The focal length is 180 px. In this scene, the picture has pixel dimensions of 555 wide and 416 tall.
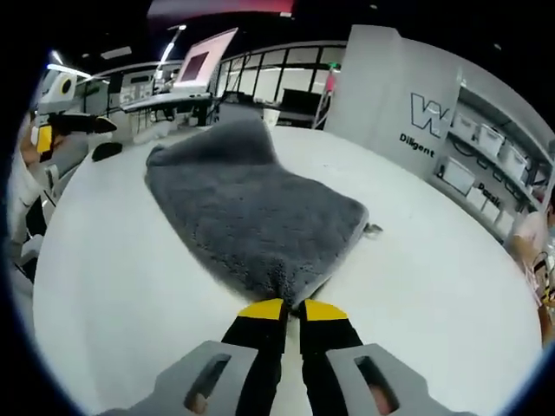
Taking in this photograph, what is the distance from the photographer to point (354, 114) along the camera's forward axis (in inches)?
89.49

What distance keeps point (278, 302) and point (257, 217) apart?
10.3cm

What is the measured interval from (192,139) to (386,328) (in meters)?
0.347

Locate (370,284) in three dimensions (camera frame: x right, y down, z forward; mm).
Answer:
(87, 72, 165)

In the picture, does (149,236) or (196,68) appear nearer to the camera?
(149,236)

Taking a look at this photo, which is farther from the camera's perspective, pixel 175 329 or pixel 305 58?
pixel 305 58

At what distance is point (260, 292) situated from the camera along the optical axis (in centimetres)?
12.7

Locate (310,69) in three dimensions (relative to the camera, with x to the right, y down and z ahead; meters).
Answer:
(0.523, -3.085, 2.973)

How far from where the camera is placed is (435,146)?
1586 mm

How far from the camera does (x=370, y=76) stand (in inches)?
73.58

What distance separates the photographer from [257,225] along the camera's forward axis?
6.97 inches

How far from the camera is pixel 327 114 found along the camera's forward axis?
8.426 ft

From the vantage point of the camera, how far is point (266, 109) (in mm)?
690

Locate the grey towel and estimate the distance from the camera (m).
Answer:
(247, 216), 0.186 m

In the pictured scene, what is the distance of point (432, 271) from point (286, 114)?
2.499 meters

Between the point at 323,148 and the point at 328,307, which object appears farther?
the point at 323,148

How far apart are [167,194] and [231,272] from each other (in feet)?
0.463

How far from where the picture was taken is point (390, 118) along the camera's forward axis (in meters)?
1.920
